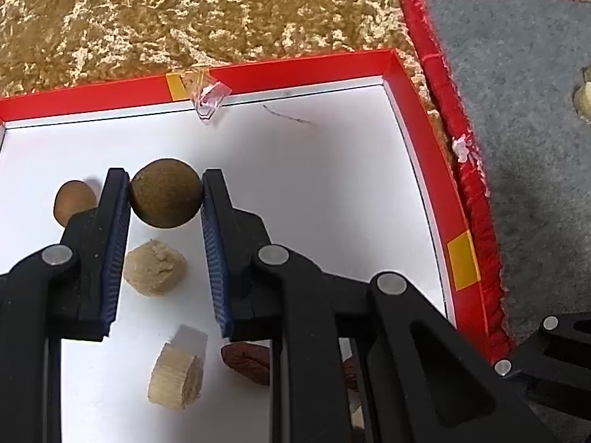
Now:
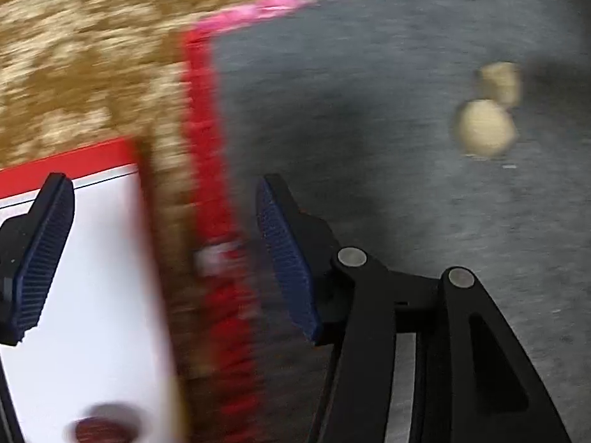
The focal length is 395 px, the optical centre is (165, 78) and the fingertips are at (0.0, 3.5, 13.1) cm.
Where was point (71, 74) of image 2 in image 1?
out of view
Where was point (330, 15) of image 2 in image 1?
[501, 3]
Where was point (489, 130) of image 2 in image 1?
out of view
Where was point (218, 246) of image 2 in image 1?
[464, 142]
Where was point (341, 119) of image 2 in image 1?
[514, 72]
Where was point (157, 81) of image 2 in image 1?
[384, 17]
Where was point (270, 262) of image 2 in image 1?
[492, 158]
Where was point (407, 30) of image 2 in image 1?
[544, 27]
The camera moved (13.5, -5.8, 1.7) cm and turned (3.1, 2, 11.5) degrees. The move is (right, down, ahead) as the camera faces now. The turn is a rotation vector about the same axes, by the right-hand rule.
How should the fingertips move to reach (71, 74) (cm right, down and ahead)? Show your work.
Match in image 1: out of view, so can't triangulate
Depth ~ 24.9 cm
Right of the camera = (x - centre x) * depth / focal length = (71 - 165) * 24.9 / 395 = -5.9 cm
Down from the camera = (y - centre y) * depth / focal length = (74 - 78) * 24.9 / 395 = -0.3 cm
From the fingertips = (right, down, depth) - fingertips = (-5.9, -0.3, 24.9) - (0.0, 3.5, 13.1) = (-5.9, -3.8, 11.8) cm
Would the fingertips close on that exact spot? no
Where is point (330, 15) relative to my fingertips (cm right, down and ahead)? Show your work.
Match in image 1: (501, 3)
Lens distortion: too large to triangulate
Depth ~ 20.7 cm
Right of the camera ~ 9.4 cm
Down from the camera ~ -3.6 cm
From the fingertips = (right, down, depth) - fingertips = (9.4, -3.6, 20.7) - (0.0, 3.5, 13.1) = (9.4, -7.1, 7.6) cm
Would the fingertips close on that exact spot? no
